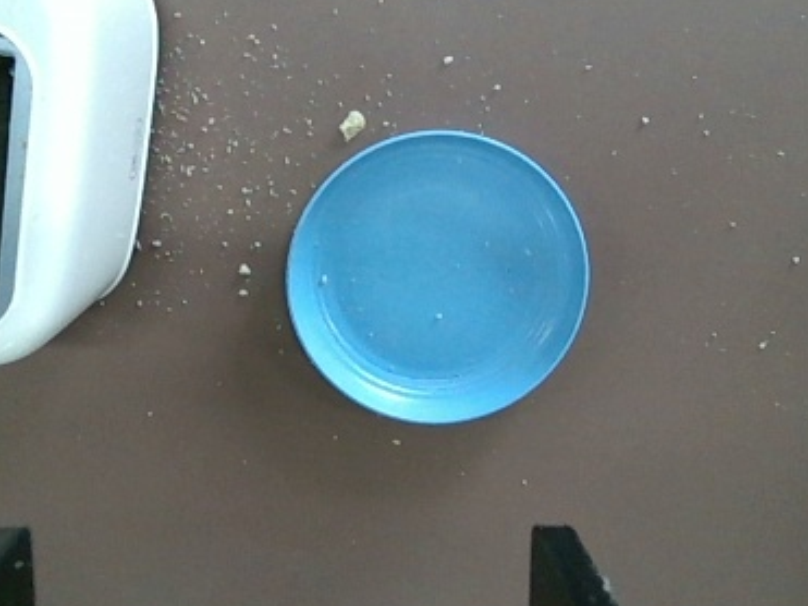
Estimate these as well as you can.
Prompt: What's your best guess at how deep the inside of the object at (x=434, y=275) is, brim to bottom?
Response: 1.9 cm.

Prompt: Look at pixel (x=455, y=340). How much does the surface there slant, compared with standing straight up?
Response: 87°.

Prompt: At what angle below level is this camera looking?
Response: 73°.

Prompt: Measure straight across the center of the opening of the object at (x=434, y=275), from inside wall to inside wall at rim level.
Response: 18.5 cm.

